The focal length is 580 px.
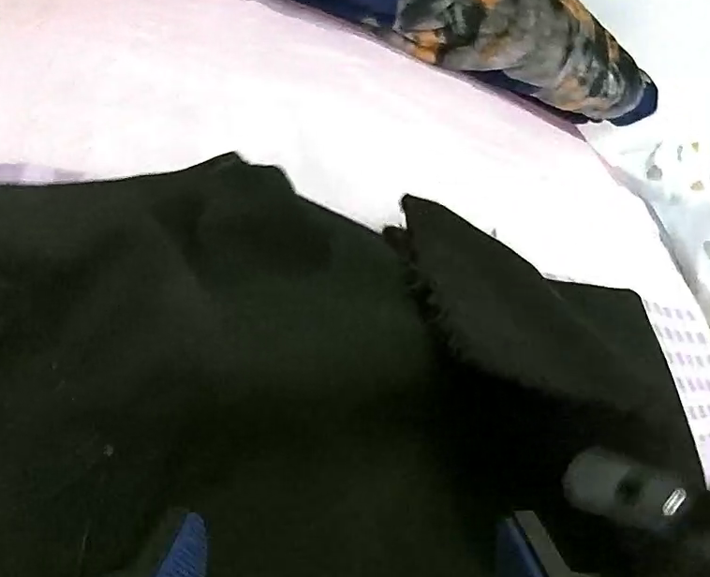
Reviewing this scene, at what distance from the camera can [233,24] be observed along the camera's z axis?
35.8 cm

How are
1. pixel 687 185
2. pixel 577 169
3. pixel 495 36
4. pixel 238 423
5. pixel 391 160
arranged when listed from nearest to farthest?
pixel 238 423 < pixel 391 160 < pixel 495 36 < pixel 577 169 < pixel 687 185

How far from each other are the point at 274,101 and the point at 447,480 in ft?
0.760

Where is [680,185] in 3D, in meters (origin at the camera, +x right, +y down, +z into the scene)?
(0.540, -0.186, 0.846)

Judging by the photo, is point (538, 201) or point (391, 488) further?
point (538, 201)

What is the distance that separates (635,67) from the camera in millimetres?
612

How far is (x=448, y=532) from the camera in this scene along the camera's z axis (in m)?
0.199

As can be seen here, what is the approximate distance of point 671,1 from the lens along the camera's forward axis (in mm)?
639

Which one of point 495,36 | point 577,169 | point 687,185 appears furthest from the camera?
point 687,185

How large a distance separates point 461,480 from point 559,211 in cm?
32.6

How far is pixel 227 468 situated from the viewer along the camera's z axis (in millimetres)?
171

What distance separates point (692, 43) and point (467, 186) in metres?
0.617

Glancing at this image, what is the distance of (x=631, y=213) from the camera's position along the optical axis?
2.027ft

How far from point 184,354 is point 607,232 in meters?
0.458

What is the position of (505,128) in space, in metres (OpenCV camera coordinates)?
(0.139, -0.151, 0.512)

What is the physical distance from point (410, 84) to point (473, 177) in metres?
0.101

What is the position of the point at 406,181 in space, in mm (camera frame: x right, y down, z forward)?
(32, -67, 352)

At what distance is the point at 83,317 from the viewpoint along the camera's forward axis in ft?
0.560

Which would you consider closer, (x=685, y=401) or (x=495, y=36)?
(x=685, y=401)

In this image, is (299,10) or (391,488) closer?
(391,488)

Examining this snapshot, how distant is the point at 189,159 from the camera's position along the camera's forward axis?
258 millimetres

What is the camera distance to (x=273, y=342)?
0.201 metres

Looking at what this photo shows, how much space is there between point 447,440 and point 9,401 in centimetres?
15.9
